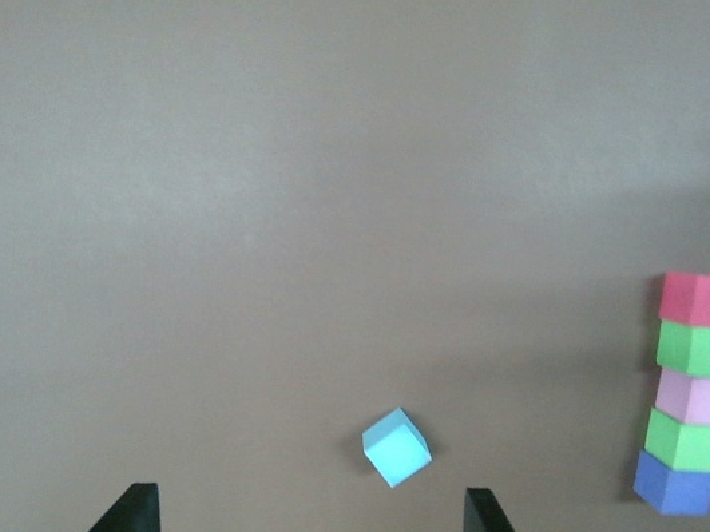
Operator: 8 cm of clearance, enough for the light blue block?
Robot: yes
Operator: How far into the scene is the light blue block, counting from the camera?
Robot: around 61.9 cm
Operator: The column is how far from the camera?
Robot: around 62.1 cm
